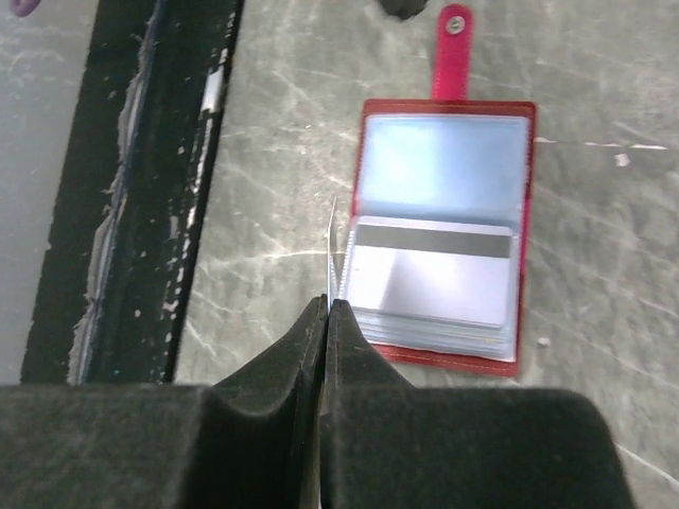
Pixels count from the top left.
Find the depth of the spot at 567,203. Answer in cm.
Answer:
I'd say 26.0 cm.
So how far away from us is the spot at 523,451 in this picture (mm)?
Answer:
The depth is 30 mm.
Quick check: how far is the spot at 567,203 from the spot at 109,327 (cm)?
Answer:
That's roughly 30.8 cm.
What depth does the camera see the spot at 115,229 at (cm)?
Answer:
Looks like 33.1 cm.
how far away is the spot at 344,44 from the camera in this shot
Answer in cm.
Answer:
Somewhere near 30.8 cm.
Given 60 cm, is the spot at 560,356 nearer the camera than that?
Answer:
Yes.
